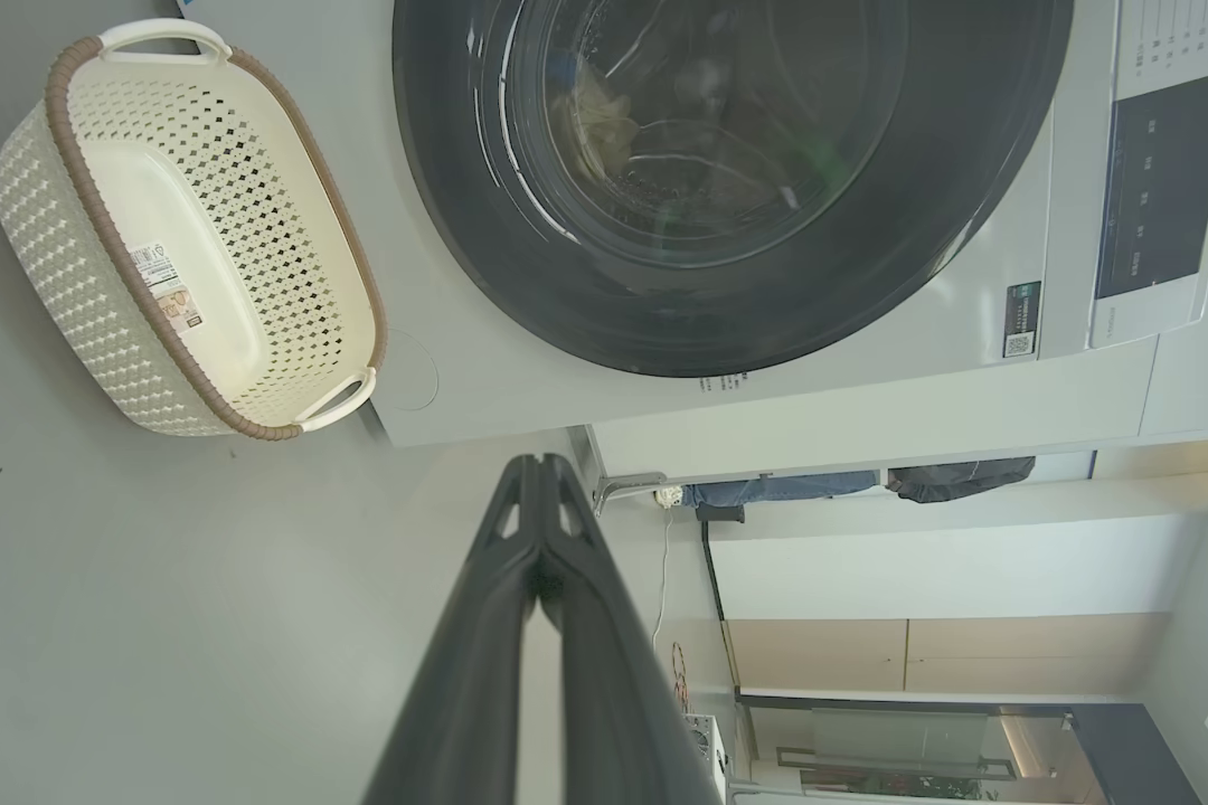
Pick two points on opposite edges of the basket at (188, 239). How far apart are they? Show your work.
Actual span ≈ 24.7 cm
Edges: (46, 307), (328, 174)
Span in pixels = √((328 - 46)² + (307 - 174)²) = 312 px
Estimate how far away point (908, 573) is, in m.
3.664
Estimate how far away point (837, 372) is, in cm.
50.9
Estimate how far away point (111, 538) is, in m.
0.428
